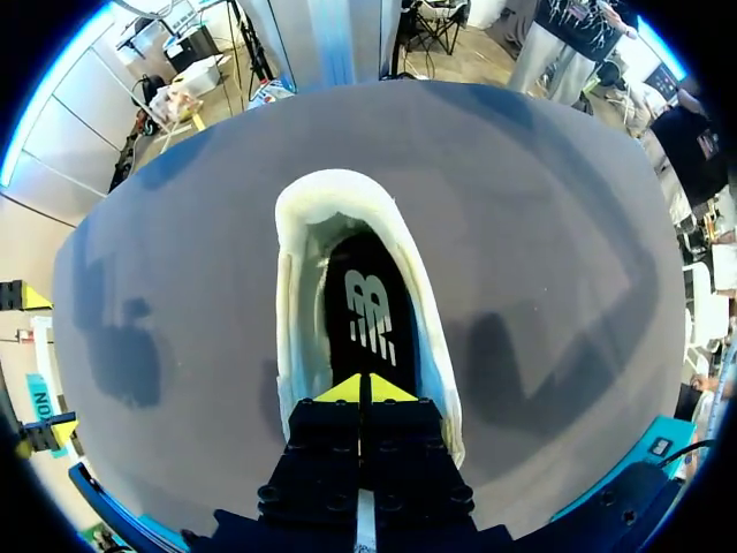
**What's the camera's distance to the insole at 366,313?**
approx. 13.1 cm

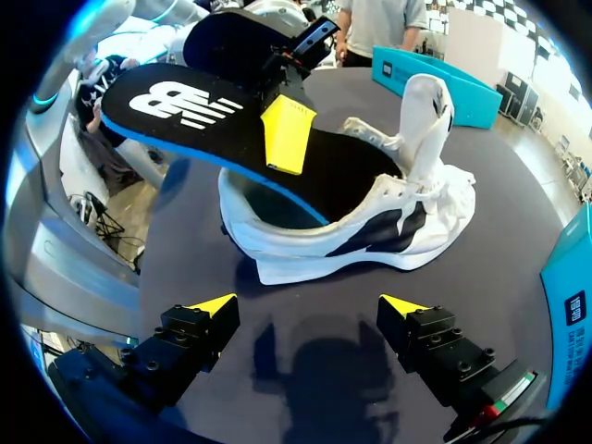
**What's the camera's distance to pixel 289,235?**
approx. 13.1 cm

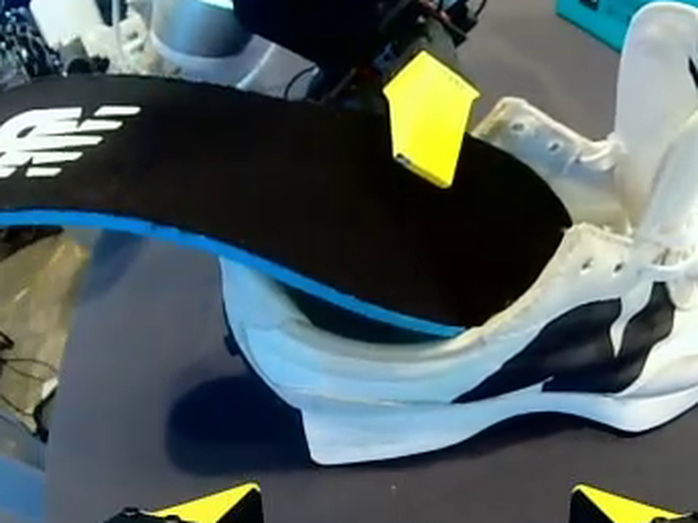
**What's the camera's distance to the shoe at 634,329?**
approx. 13.6 cm

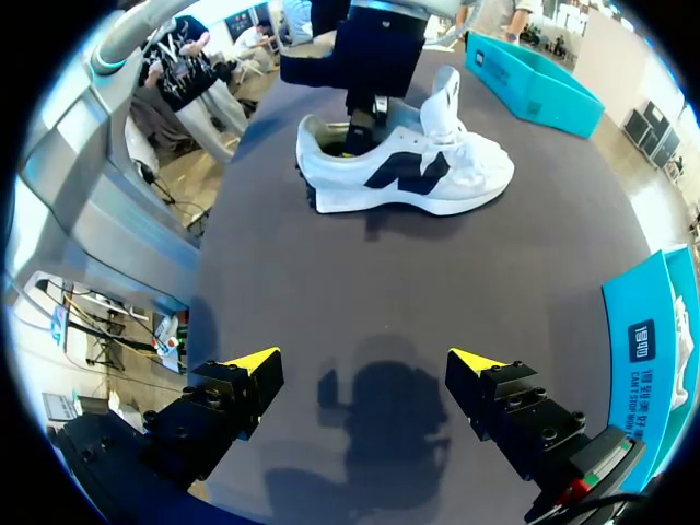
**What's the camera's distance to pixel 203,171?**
approx. 158.4 cm

